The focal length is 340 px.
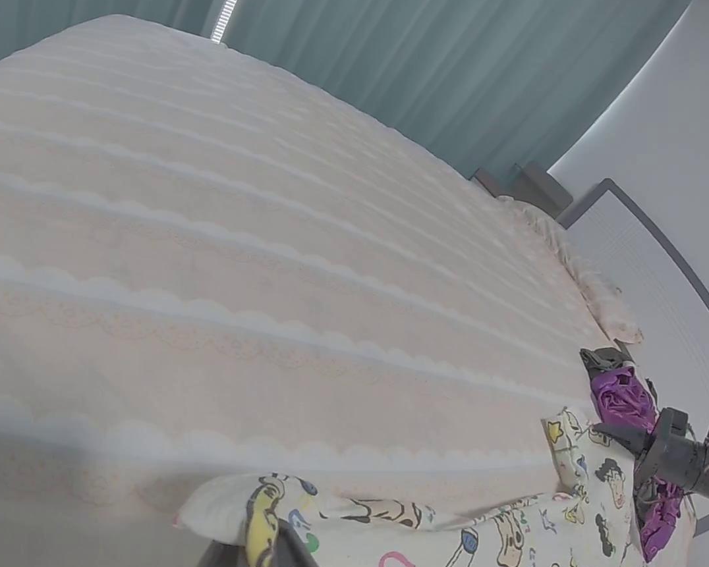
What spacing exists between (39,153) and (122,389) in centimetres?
20.5

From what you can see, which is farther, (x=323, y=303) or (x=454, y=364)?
(x=454, y=364)

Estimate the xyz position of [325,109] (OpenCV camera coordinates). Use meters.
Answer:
(-0.049, -0.387, 0.740)

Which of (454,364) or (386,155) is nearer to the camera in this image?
(454,364)

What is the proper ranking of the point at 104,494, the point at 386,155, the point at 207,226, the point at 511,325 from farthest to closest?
the point at 386,155, the point at 511,325, the point at 207,226, the point at 104,494

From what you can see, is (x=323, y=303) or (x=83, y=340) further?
(x=323, y=303)

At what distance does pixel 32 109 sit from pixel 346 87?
126.7 cm

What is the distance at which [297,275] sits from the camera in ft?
0.810

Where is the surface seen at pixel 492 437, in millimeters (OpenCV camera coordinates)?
(120, 121, 267)

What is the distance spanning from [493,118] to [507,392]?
5.350 ft

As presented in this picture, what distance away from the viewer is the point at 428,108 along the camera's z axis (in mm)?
1471

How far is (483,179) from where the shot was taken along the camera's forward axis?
70.01 inches

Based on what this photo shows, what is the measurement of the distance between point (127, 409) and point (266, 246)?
161mm

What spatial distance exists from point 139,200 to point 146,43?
1.791 ft

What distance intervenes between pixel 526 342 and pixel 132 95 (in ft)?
1.936

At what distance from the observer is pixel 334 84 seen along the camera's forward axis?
1.271m

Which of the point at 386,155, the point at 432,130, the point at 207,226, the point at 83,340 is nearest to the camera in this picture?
the point at 83,340

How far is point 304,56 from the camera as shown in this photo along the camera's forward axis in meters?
1.156

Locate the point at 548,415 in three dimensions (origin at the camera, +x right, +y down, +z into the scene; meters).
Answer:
(0.237, 0.143, 0.376)

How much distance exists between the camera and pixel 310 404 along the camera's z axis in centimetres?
17.5

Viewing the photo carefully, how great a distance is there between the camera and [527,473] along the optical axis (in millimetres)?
269

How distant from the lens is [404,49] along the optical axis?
124.3cm

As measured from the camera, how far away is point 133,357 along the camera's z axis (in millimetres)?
130
